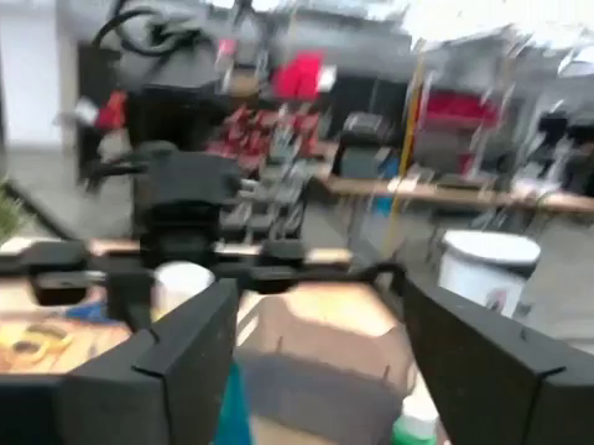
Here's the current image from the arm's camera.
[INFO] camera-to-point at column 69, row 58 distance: 4.30m.
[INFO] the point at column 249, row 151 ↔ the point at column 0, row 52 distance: 3.80m.
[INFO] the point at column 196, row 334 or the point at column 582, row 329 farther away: The point at column 582, row 329.
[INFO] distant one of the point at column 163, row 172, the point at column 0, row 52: The point at column 0, row 52.
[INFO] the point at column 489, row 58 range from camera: 4.53m.
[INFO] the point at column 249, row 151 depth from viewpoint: 2.27m.
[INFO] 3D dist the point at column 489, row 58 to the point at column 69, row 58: 4.68m.
